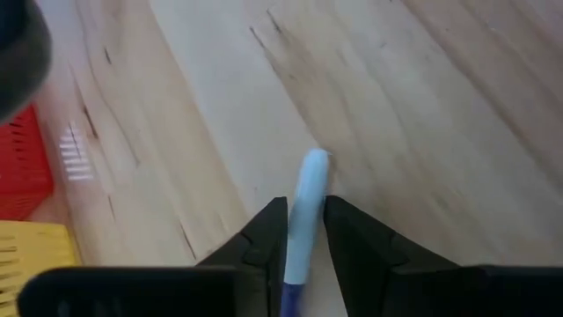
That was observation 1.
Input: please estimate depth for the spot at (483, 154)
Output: 7.6 centimeters
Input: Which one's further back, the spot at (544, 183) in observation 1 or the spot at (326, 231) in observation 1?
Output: the spot at (326, 231) in observation 1
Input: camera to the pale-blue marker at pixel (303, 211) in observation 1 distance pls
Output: 9.4 centimeters
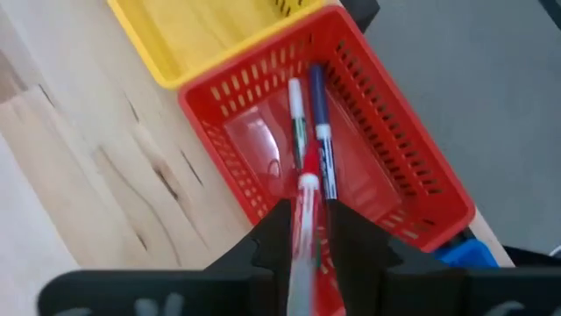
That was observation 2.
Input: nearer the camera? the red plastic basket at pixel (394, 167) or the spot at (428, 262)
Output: the spot at (428, 262)
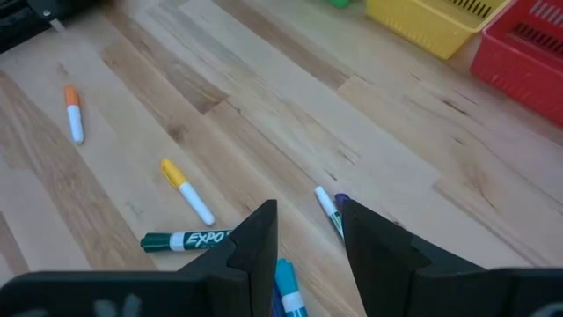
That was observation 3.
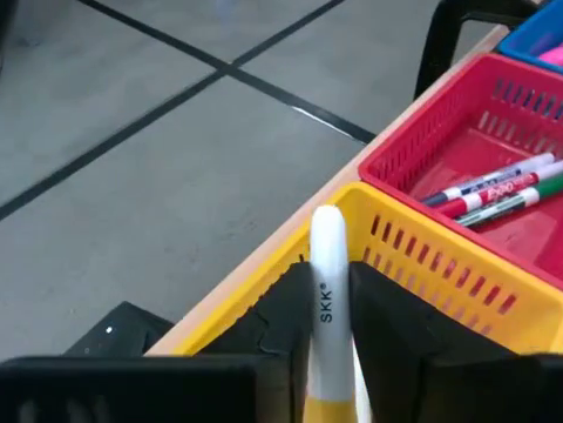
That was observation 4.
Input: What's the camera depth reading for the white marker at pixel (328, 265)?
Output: 10.2 centimeters
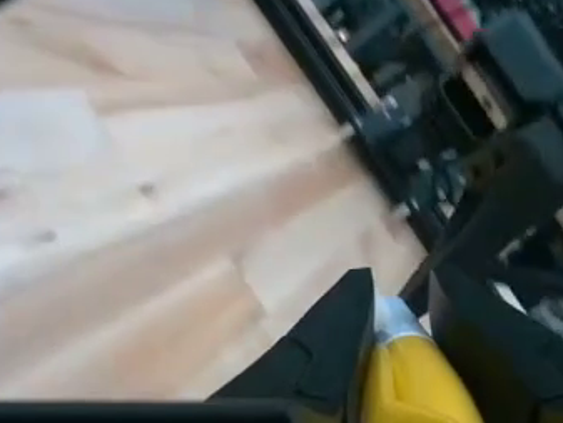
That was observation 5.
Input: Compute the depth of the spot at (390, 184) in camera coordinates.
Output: 59.2 centimeters
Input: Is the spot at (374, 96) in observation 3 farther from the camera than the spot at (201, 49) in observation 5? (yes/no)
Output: no
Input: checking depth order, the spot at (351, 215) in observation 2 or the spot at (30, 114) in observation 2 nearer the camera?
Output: the spot at (351, 215) in observation 2
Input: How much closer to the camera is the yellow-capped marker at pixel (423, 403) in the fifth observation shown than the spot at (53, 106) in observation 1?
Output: 9.8 centimeters
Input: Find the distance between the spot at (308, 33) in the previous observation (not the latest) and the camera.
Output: 215.3 centimeters
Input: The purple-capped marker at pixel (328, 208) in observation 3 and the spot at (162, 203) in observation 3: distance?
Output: 16.6 centimeters
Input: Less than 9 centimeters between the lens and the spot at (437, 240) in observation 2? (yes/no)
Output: no
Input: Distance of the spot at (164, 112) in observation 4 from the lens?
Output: 178.6 centimeters
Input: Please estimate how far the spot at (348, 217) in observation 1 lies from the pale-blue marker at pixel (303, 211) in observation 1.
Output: 1.6 centimeters
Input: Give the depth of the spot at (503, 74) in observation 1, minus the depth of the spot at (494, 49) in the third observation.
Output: -22.0 centimeters
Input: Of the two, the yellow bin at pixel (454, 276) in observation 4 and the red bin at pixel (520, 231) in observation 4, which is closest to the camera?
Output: the yellow bin
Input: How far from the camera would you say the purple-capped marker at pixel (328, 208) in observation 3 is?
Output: 27.3 centimeters
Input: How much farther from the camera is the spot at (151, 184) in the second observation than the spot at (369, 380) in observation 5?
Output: 13.5 centimeters
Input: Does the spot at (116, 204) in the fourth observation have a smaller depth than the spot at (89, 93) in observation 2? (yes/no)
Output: no
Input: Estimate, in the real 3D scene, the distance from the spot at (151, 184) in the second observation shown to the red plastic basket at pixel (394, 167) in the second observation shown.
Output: 18.0 centimeters
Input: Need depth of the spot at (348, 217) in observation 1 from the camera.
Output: 8.4 centimeters
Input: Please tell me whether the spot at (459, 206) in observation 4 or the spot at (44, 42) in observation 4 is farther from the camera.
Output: the spot at (44, 42) in observation 4
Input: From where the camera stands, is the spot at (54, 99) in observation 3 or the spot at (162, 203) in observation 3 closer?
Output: the spot at (162, 203) in observation 3
